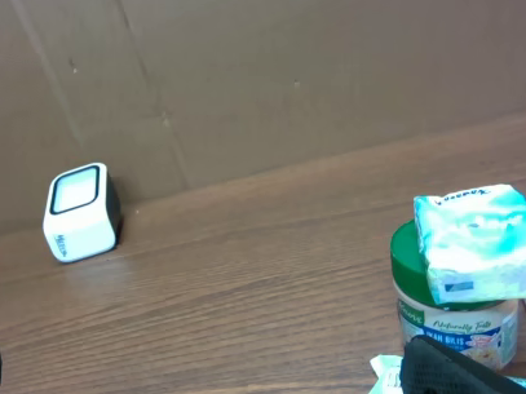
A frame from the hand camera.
Which way is the pale tissue pack near (486, 243) from the fingertips, left or right, and how far?
(a) left: 14 centimeters
(b) right: 14 centimeters
Answer: (b) right: 14 centimeters
Which way is the jar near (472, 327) from the fingertips, left or right, and how far?
(a) left: 14 centimeters
(b) right: 14 centimeters
Answer: (b) right: 14 centimeters
How far ahead along the tool axis is the pale tissue pack near (486, 243) from the TCP?
(a) 10 centimeters
(b) 1 centimeter
(c) 2 centimeters
(d) 5 centimeters
Answer: (a) 10 centimeters
The jar — how far ahead of the fingertips along the approach axis?
(a) 10 centimeters
(b) 18 centimeters
Answer: (a) 10 centimeters
